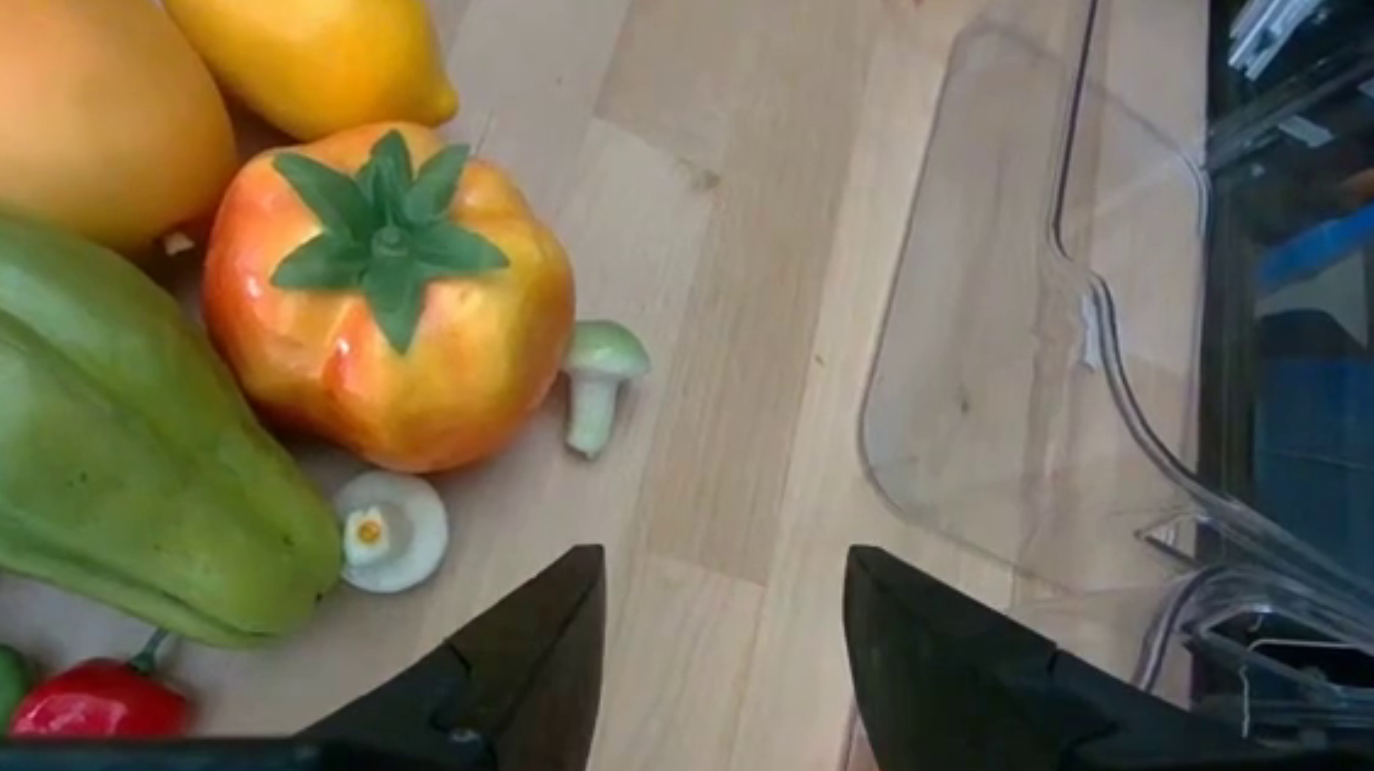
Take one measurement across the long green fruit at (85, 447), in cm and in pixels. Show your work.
Physical span ≈ 5.9 cm
Endpoints: (38, 578), (147, 278)
Span in pixels = √((147 − 38)² + (578 − 278)²) = 319 px
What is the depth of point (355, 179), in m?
0.164
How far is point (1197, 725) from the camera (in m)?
0.060
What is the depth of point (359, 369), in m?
0.160
